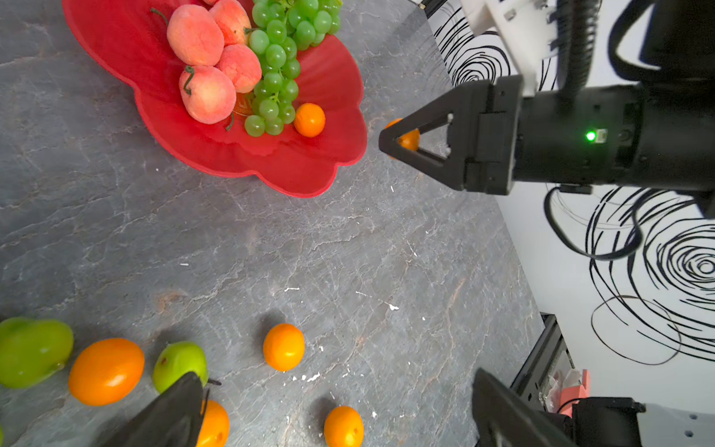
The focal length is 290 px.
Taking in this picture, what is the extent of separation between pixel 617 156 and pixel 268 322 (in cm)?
25.9

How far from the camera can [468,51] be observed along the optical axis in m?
0.688

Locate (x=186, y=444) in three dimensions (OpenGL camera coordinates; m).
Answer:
(-0.050, -0.060, -0.083)

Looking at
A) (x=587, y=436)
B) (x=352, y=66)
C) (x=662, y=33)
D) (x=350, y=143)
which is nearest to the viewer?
(x=662, y=33)

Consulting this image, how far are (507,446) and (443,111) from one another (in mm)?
180

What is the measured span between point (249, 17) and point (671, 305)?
2.552 feet

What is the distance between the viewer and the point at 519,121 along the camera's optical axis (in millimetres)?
193

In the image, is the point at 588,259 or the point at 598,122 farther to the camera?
the point at 588,259

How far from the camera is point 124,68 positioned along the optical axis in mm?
187

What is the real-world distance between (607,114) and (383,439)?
0.989 feet

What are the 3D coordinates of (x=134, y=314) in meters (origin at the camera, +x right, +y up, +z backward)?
(-0.147, -0.056, -0.182)

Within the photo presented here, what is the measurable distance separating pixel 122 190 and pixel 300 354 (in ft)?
0.564

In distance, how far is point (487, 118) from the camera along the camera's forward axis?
184mm

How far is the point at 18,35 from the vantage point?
17.6 centimetres

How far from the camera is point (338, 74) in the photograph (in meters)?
0.336

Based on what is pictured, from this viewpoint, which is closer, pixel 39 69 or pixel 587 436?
pixel 39 69

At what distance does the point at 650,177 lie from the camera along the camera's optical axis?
0.174m

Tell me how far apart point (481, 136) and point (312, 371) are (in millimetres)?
220

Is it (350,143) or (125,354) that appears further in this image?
(350,143)

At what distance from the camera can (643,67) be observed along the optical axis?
17.1 centimetres

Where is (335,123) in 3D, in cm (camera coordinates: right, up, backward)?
(-2.6, 10.4, -32.2)

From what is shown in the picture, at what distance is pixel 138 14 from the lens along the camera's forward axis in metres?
0.214

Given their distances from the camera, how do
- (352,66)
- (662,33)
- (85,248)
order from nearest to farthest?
(662,33) → (85,248) → (352,66)
